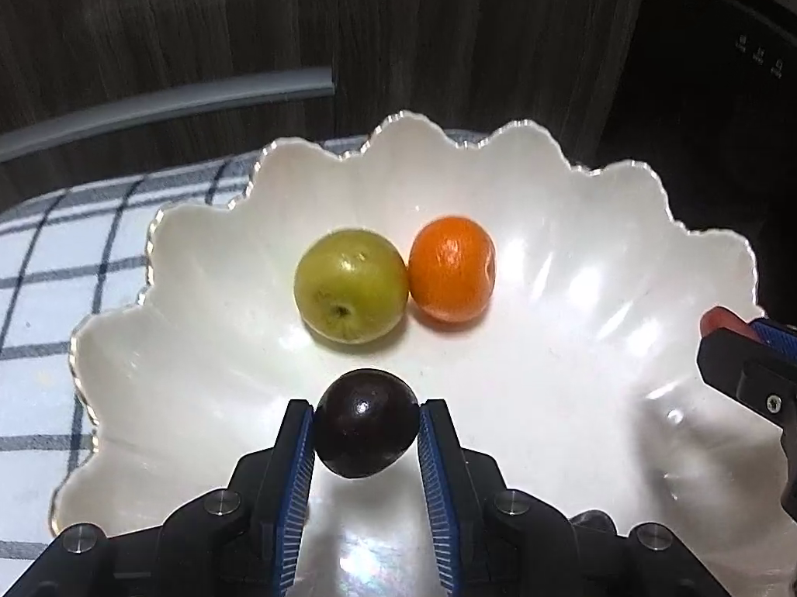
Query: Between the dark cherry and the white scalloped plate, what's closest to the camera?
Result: The dark cherry
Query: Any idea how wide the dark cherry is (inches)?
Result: 1.1 in
